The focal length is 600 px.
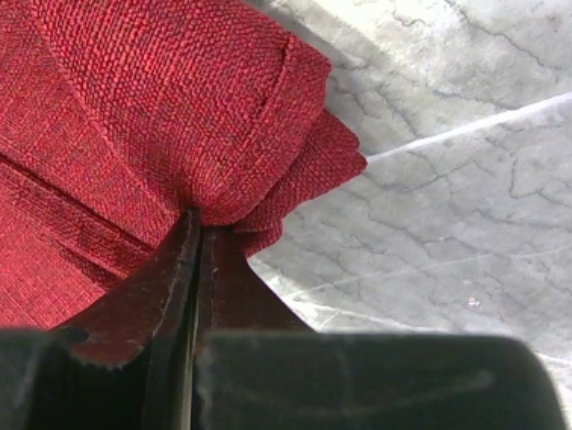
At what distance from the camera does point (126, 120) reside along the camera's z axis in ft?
0.370

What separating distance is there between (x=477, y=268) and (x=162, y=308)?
3.53 inches

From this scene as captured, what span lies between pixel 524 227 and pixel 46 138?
11.2cm

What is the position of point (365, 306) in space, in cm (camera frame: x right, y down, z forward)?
(2.1, 2.4, 16.5)

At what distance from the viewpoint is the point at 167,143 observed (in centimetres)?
11.6

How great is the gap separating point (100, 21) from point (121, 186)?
0.048 meters

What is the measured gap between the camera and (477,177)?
0.441 ft

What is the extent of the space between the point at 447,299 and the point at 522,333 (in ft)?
0.070

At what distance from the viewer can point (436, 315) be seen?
0.534 feet

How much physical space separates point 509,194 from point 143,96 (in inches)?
3.23

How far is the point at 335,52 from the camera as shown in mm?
121

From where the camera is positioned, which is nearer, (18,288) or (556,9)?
(556,9)

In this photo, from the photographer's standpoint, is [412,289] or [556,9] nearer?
[556,9]

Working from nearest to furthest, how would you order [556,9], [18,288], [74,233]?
1. [556,9]
2. [74,233]
3. [18,288]

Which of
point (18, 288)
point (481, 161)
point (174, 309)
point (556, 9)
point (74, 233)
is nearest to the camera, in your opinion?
point (174, 309)

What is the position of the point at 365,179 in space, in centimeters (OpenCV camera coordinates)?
(1.8, -0.8, 13.9)

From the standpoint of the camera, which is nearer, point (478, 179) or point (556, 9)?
point (556, 9)

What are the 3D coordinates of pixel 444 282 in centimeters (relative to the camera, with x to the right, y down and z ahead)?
(3.9, 1.6, 15.5)

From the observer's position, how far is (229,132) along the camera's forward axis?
0.111 m

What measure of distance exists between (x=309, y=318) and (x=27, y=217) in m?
0.082

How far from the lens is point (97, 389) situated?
0.147 ft

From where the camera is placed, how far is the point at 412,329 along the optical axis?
0.548 feet

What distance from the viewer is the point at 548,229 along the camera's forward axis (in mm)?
140
